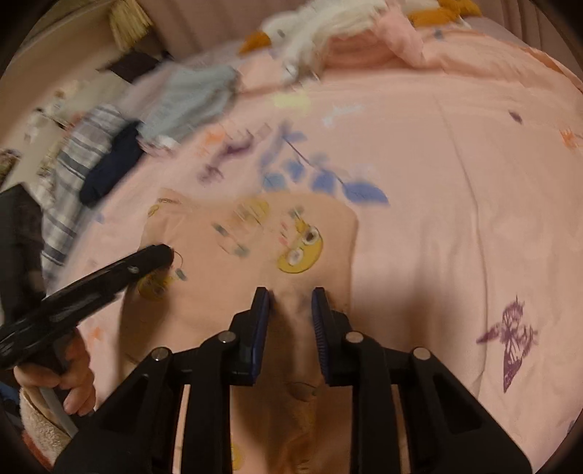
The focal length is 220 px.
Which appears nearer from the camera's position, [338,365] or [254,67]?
[338,365]

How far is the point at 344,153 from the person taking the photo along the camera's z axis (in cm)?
20.9

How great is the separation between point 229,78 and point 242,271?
48.0 centimetres

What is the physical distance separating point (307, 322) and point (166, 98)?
64.1 centimetres

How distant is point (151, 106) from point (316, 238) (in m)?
0.834

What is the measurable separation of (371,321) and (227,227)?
0.407 feet

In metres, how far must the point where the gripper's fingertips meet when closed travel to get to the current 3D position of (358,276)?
0.044

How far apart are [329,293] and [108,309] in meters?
0.303

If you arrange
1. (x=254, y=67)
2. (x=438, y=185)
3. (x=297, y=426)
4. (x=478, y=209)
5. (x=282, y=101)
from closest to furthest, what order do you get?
(x=297, y=426), (x=478, y=209), (x=438, y=185), (x=282, y=101), (x=254, y=67)

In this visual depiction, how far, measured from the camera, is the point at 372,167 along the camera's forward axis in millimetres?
186

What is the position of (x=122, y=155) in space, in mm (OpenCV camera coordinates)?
(-451, -219, 433)

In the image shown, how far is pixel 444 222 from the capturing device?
0.133m

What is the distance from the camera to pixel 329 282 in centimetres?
13.5

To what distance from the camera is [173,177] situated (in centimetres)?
32.4

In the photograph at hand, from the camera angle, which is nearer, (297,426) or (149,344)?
(297,426)

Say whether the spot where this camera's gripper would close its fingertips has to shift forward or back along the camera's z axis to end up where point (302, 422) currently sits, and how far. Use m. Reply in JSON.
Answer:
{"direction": "back", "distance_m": 0.035}

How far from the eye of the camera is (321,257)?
0.143m

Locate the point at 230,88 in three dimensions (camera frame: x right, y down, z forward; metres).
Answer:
(-0.144, -0.347, 0.418)

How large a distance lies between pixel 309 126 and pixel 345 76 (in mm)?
167

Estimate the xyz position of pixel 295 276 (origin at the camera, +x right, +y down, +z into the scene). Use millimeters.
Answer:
(2, 24, 139)

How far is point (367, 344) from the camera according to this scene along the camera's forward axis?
0.071m

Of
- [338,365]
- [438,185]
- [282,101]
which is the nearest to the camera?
[338,365]

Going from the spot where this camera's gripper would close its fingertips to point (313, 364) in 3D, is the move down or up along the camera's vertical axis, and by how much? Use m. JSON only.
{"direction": "down", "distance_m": 0.034}

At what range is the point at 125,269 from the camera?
0.393 ft

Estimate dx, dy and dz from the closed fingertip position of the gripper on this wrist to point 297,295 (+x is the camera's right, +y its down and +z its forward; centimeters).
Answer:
(0.2, -0.2, 0.3)

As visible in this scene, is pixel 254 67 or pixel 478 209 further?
pixel 254 67

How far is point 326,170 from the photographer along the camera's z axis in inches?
8.06
